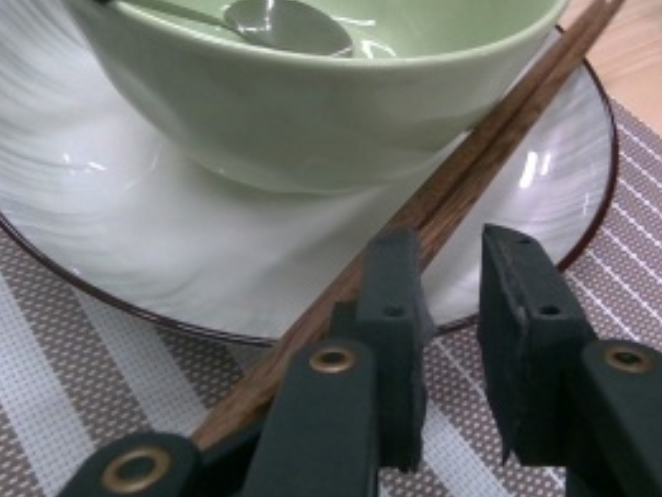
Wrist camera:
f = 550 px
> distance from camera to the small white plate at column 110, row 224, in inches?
Roughly 5.7 inches
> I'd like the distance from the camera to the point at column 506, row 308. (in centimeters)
Roughly 8.1 centimeters
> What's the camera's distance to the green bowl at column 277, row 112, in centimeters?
Roughly 10.4 centimeters
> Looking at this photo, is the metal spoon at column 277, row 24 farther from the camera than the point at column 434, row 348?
Yes
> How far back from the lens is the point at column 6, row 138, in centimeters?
Roughly 14.4 centimeters
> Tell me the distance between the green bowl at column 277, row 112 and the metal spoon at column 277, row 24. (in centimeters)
Roughly 8.3 centimeters
